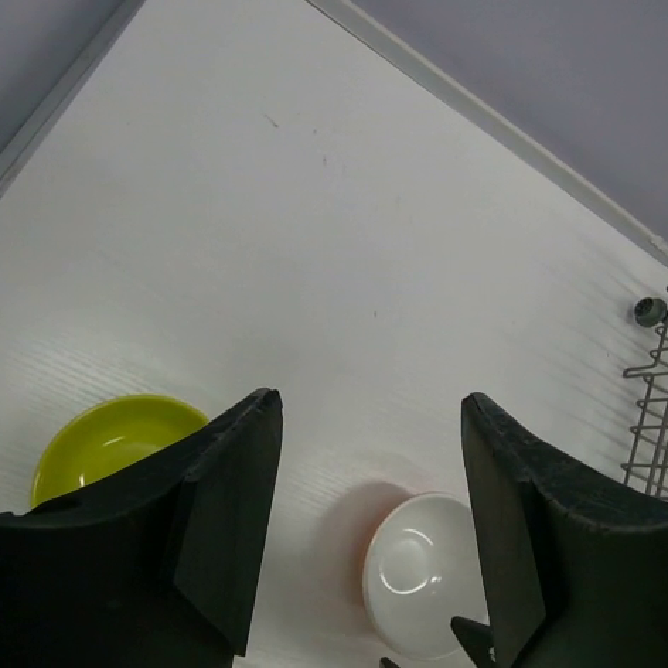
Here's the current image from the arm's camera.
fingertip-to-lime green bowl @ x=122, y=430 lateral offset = 17 centimeters to the left
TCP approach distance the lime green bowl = 10 centimeters
